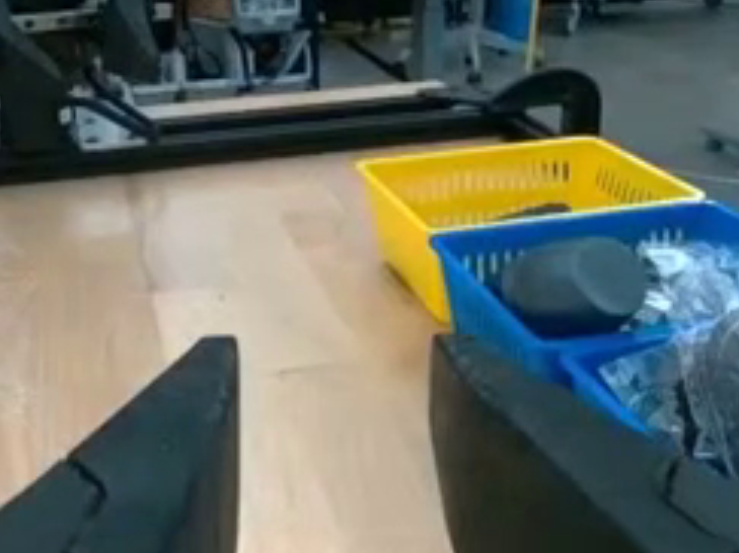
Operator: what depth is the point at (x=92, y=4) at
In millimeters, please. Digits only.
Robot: 542
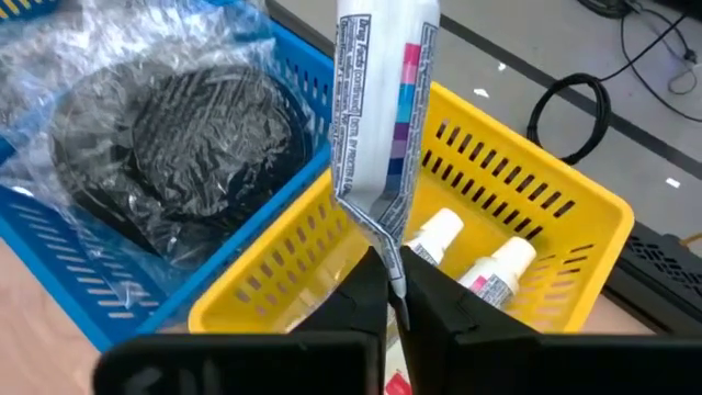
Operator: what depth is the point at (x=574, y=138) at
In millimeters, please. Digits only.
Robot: 1253
